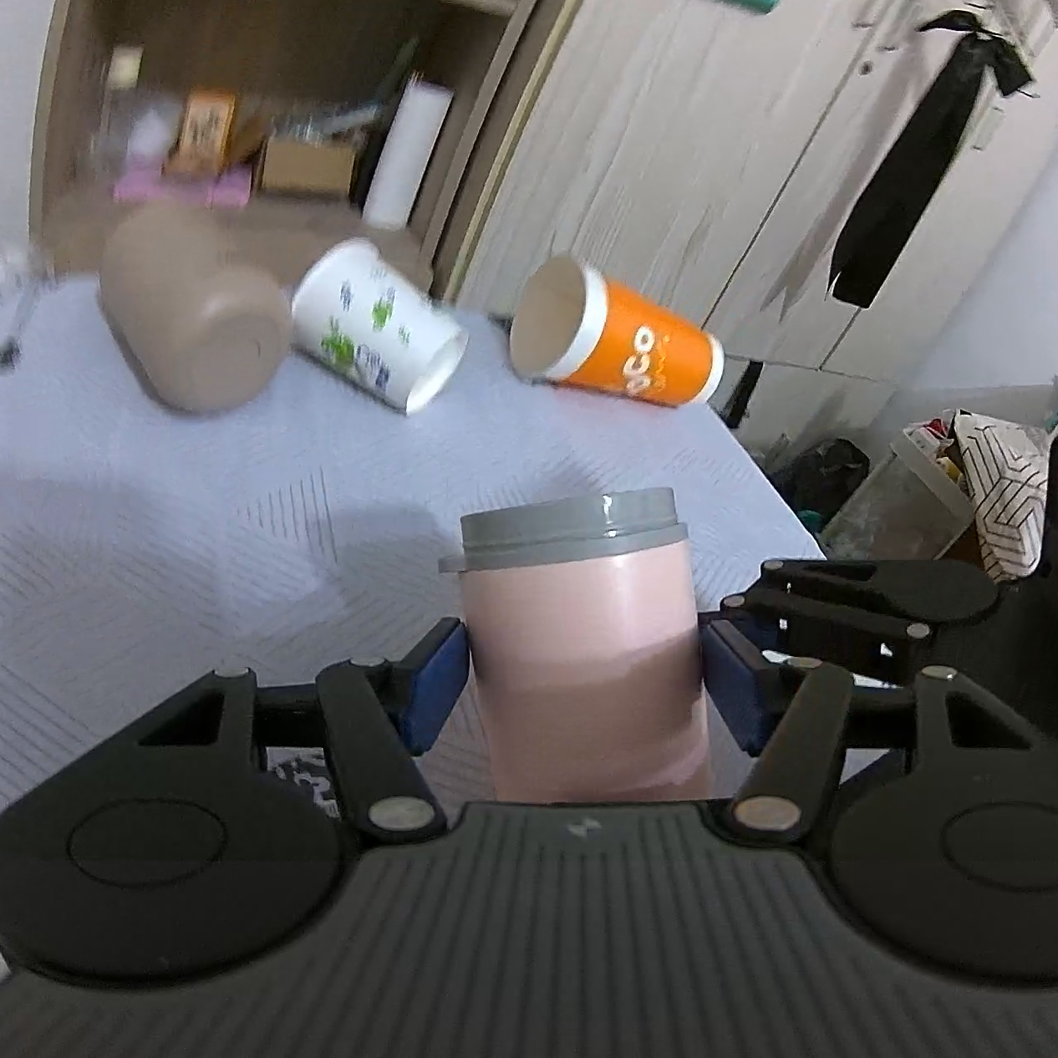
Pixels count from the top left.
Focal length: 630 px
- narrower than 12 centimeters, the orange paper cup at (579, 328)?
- yep
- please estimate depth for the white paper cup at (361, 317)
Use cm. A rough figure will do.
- 29 centimeters
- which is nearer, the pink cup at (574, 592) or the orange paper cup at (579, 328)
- the pink cup
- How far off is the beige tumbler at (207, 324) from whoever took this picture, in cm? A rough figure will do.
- 22 centimeters
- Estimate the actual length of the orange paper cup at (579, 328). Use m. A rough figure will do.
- 0.15 meters
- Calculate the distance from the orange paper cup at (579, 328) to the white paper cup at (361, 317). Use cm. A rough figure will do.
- 13 centimeters
